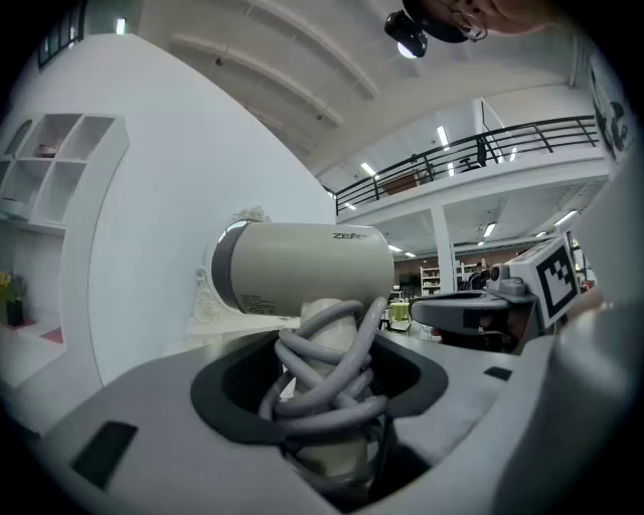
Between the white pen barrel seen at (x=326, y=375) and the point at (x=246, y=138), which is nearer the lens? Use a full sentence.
I can't find the white pen barrel in this picture.
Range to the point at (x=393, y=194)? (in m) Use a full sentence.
The z-distance from the camera to the point at (x=393, y=194) is 3.1 meters.
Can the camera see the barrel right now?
Yep
